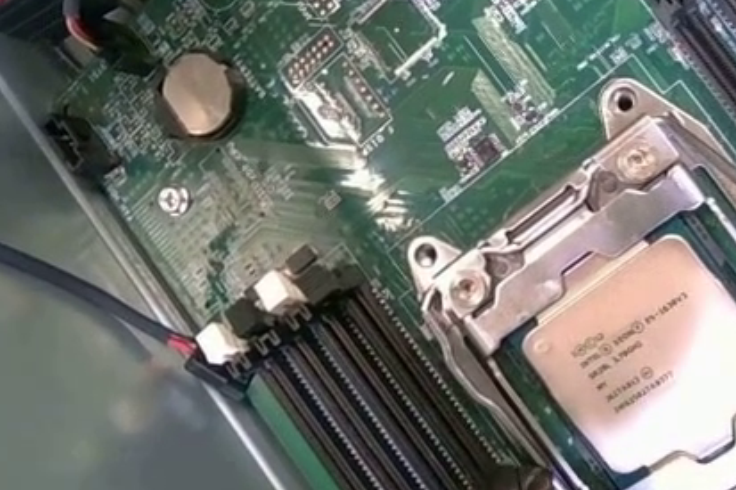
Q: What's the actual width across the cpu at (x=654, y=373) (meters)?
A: 0.043 meters.
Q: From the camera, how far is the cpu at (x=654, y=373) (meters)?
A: 0.149 meters.
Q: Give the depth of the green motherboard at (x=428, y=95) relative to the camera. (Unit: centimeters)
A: 16.2 centimeters.
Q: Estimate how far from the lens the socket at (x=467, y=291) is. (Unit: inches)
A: 6.3 inches.
